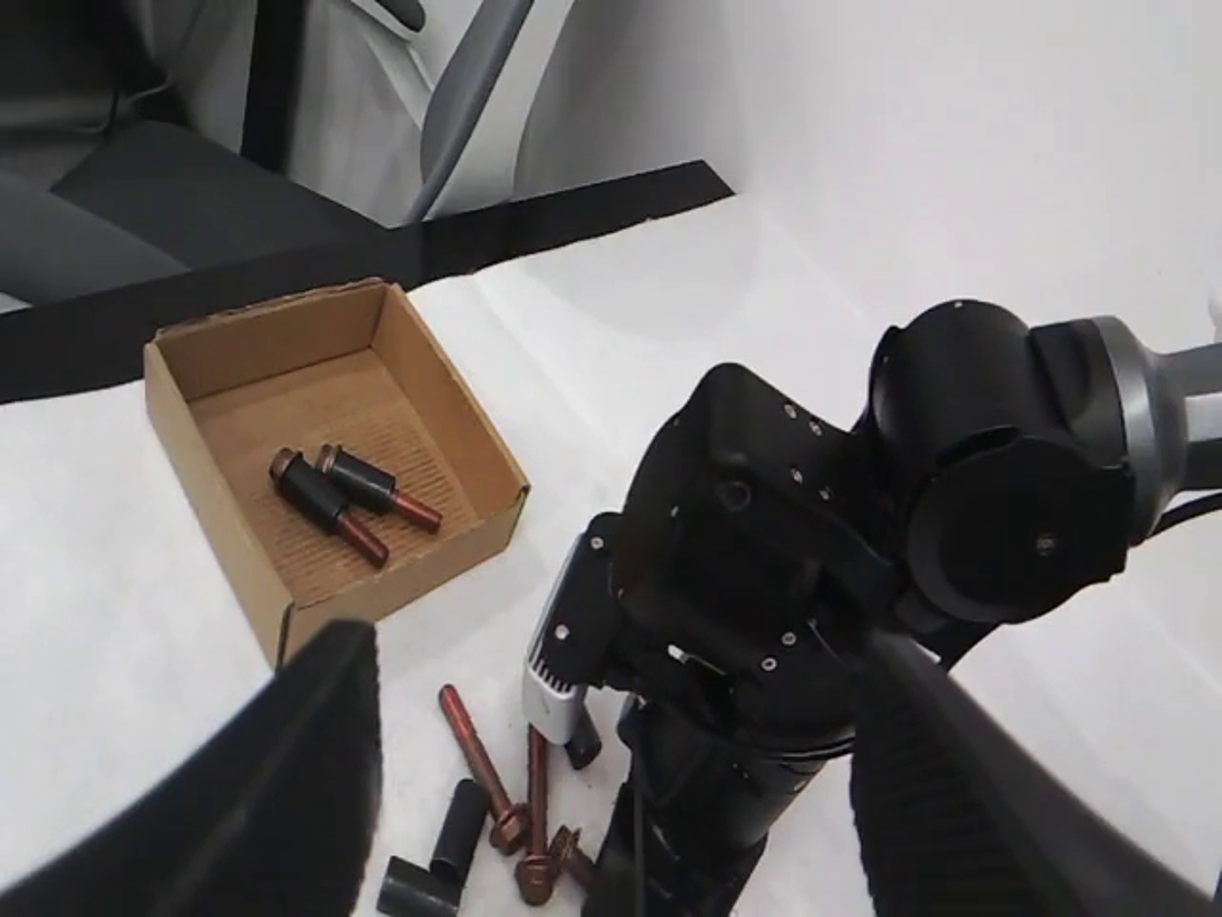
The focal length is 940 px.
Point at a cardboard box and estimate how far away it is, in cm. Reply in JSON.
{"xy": [201, 449], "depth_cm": 40.9}
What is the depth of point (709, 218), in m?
0.757
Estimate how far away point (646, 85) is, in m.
0.775
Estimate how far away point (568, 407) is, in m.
0.577
